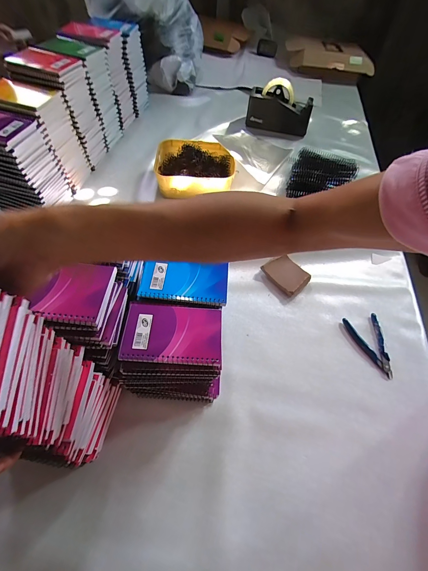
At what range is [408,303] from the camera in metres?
0.560

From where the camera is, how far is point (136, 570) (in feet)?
1.052

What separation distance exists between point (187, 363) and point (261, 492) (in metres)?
0.212

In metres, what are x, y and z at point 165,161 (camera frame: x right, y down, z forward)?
(-0.133, -0.338, 0.732)

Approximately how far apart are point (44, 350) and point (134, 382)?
6.33 inches

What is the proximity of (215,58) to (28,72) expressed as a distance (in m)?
0.933

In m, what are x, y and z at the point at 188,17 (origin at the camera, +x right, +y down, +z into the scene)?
(-0.093, -0.991, 0.986)

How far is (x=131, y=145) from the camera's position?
85.5 centimetres

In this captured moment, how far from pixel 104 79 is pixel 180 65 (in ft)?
1.380

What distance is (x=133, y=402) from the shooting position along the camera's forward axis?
1.366 ft

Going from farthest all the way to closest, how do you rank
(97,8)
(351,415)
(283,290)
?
1. (97,8)
2. (283,290)
3. (351,415)

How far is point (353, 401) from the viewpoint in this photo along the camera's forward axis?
0.445 m

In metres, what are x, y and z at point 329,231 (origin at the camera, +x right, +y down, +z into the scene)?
(0.105, -0.049, 0.242)

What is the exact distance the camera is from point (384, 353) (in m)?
0.487

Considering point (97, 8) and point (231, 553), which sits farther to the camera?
point (97, 8)

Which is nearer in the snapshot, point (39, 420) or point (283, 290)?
point (39, 420)

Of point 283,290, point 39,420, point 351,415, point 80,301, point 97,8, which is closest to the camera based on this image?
point 39,420

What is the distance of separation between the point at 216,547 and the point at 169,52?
4.374ft

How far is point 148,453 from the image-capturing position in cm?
38.7

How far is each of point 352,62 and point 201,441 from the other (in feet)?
5.344

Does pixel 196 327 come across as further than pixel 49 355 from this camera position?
Yes

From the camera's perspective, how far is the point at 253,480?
0.380 meters

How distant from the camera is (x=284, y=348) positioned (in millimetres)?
493
